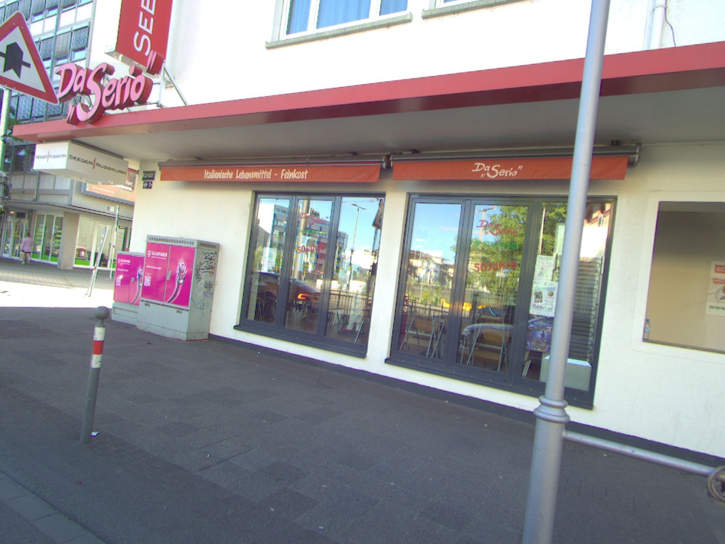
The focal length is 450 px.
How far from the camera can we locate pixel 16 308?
30.4ft

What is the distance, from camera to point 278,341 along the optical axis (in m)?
7.37

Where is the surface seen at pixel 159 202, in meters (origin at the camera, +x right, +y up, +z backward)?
(-4.16, 1.36, -9.21)

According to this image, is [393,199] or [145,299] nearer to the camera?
[393,199]

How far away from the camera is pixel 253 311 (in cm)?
817

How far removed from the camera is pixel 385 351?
253 inches

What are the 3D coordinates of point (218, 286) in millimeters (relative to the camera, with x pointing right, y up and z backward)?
(-2635, -254, -8192)

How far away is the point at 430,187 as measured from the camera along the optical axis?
625 centimetres

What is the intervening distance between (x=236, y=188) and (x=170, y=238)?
190cm

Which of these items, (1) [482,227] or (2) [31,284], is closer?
(1) [482,227]

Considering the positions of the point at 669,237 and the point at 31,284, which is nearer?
the point at 669,237

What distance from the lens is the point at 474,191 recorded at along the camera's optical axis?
19.5 ft

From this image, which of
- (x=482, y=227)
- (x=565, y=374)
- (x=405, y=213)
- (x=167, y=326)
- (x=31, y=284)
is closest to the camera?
(x=565, y=374)

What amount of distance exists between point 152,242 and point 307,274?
5.57m

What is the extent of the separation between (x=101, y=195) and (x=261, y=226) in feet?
71.3

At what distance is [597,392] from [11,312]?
33.0ft

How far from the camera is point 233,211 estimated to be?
26.8 ft

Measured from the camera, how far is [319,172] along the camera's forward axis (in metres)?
6.77

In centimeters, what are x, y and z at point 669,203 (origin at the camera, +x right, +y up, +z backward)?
(334, 72, -488)

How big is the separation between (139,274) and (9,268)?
58.3ft

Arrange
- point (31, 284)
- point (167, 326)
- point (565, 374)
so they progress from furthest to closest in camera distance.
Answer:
point (31, 284) → point (167, 326) → point (565, 374)

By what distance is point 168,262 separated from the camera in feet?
26.7

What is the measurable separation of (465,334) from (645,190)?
2.83m
